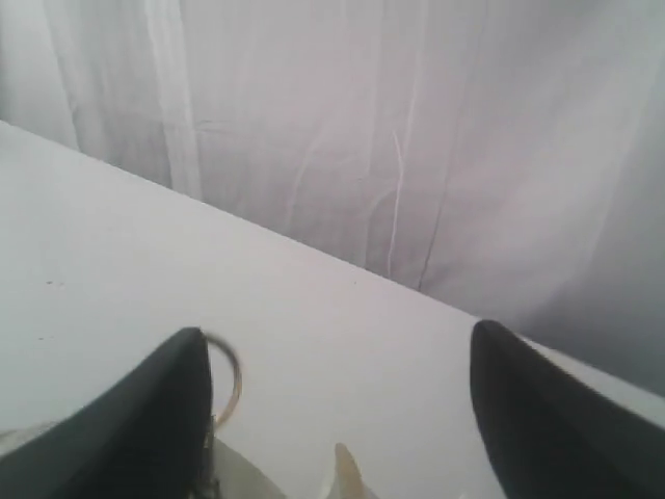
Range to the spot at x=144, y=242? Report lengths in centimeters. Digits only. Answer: 59.7
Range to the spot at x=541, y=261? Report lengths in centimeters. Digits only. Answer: 55.2
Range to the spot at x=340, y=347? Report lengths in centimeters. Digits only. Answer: 49.8
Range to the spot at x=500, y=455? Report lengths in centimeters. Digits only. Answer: 10.5
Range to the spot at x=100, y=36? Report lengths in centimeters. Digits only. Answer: 74.0
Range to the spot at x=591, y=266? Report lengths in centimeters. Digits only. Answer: 52.6
